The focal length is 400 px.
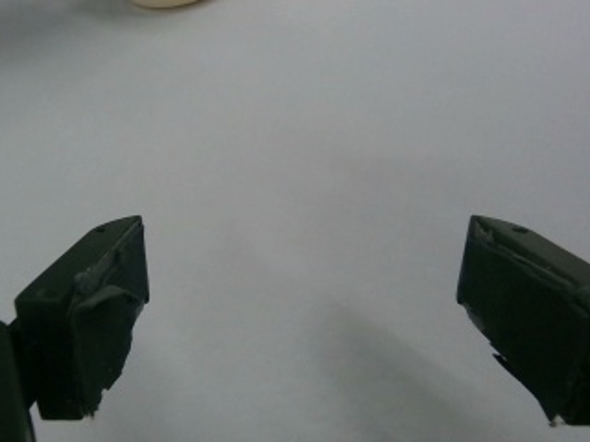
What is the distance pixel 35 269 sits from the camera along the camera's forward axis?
0.562 ft

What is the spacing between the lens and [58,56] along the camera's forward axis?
27.1 centimetres

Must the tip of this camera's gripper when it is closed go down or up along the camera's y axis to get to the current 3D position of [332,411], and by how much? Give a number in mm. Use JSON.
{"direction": "down", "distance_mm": 55}

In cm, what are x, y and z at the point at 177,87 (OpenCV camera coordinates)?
(-7.0, -8.0, 23.5)

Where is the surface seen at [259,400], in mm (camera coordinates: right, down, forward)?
(-12, 61, 134)

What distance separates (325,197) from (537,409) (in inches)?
4.11

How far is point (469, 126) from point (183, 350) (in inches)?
6.35

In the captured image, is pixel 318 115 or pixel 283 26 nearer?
pixel 318 115

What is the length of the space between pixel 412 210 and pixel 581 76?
0.388 feet

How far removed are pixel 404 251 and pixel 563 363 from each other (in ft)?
0.30

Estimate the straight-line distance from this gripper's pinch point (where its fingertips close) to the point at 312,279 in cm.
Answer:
4.8

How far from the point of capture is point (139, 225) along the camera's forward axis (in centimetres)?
9.6

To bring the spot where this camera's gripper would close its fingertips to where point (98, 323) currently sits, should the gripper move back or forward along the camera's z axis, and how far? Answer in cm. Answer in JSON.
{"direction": "back", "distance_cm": 4.0}

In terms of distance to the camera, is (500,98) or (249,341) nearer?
(249,341)

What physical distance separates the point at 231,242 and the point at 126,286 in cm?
8.4

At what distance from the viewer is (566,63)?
0.695 feet

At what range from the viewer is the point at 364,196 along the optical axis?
0.18m

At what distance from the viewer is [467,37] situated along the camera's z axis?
23.2cm

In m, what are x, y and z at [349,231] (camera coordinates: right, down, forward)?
(0.022, 0.004, 0.168)

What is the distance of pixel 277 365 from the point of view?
0.459 feet

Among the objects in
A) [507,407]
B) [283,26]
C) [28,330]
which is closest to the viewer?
[28,330]

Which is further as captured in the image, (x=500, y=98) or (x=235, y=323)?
(x=500, y=98)

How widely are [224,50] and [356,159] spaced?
125 mm

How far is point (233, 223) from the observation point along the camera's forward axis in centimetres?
17.5

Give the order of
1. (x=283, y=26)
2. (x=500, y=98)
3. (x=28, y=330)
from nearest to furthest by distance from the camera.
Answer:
(x=28, y=330)
(x=500, y=98)
(x=283, y=26)

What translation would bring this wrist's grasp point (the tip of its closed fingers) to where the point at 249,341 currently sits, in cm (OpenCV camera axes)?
(-1.7, 3.8, 3.3)

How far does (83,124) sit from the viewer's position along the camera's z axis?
22.5 cm
